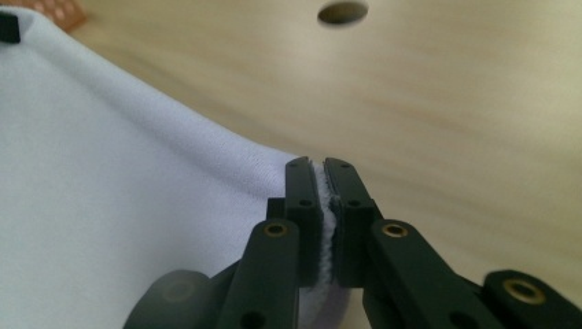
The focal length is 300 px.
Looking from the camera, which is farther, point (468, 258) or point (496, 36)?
point (496, 36)

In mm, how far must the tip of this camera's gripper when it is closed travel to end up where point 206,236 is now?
80

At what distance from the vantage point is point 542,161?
0.544 feet

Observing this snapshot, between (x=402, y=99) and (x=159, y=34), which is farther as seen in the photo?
(x=159, y=34)

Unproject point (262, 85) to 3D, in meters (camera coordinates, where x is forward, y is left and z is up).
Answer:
(0.253, 0.023, 0.067)

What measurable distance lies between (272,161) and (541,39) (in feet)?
0.742

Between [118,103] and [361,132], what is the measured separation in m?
0.166

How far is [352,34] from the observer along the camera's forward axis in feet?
0.883

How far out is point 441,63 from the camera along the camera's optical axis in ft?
0.740

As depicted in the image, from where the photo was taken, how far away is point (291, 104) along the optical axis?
0.232 m

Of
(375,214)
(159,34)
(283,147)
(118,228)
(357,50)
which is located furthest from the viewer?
(159,34)

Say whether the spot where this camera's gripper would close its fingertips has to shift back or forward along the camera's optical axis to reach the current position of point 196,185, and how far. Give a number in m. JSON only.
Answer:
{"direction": "forward", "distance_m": 0.061}

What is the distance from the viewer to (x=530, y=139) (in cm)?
17.5

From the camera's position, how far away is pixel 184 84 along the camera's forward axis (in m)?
0.276

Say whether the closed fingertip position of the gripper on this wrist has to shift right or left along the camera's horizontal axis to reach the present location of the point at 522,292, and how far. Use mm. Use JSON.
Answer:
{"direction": "right", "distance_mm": 33}

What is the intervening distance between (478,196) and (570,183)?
4.6cm

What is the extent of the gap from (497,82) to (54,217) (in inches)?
12.11

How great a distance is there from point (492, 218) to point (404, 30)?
0.584 ft

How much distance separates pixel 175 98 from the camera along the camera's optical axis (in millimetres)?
266

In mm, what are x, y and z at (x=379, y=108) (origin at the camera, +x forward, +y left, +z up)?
(212, -63, 39)

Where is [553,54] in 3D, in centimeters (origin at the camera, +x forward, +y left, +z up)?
(20.9, -18.6, 7.8)

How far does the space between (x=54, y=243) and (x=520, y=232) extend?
0.260 metres

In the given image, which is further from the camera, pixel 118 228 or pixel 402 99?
pixel 402 99

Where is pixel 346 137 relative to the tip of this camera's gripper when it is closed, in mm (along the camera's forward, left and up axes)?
(91, -29, 24)

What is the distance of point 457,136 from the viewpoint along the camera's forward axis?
0.186 metres

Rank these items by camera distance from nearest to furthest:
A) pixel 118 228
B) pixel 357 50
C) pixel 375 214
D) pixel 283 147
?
pixel 375 214 < pixel 118 228 < pixel 283 147 < pixel 357 50

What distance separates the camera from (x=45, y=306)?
16.1 centimetres
